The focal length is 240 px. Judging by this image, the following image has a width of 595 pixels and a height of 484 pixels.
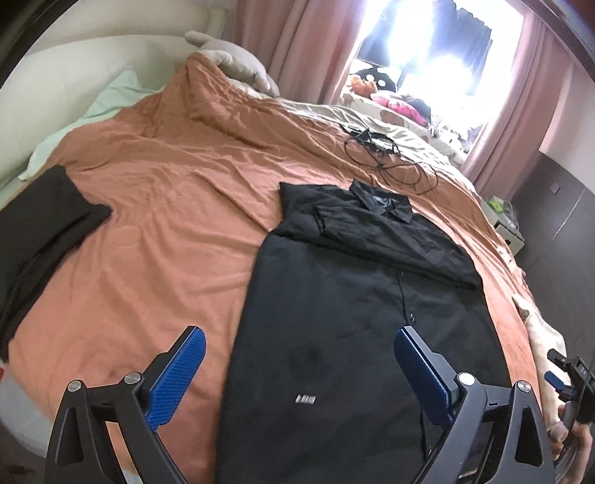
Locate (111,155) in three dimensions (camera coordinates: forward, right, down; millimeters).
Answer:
(446, -472, -233)

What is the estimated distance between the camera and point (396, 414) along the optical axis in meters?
0.201

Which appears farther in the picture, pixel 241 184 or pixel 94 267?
pixel 241 184

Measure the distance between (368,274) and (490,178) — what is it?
1760 millimetres

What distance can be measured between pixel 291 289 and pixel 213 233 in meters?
0.153

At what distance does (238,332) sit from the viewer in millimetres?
243

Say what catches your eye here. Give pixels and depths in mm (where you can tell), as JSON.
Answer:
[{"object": "orange bedspread", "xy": [172, 192], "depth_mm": 419}, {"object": "black shirt", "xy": [335, 339], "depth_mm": 264}, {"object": "glaring window", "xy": [431, 41]}]

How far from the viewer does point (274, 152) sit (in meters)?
0.682

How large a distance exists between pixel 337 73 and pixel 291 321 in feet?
5.047

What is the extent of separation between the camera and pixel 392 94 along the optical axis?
1.544 metres

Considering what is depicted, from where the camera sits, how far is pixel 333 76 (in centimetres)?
125.0

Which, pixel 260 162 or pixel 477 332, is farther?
pixel 260 162

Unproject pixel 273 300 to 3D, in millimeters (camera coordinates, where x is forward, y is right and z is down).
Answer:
(286, -30, 71)

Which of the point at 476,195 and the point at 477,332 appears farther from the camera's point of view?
the point at 476,195

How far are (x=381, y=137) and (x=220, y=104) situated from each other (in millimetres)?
601

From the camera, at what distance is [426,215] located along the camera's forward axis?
26.97 inches

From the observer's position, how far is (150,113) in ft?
2.105

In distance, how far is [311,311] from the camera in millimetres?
288
